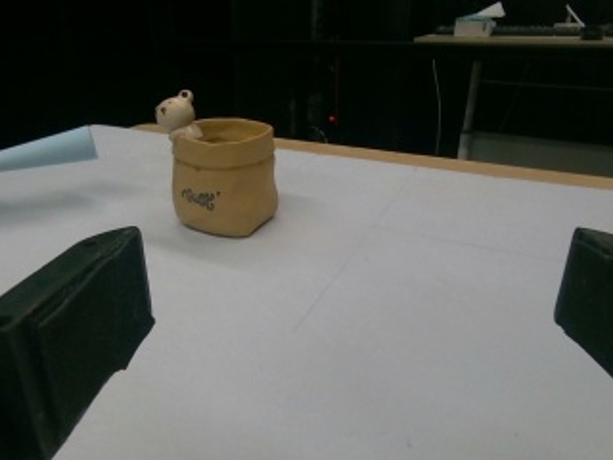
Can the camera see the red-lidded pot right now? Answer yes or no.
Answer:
No.
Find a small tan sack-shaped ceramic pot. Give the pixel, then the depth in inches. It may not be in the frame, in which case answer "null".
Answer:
(223, 173), 11.7 inches
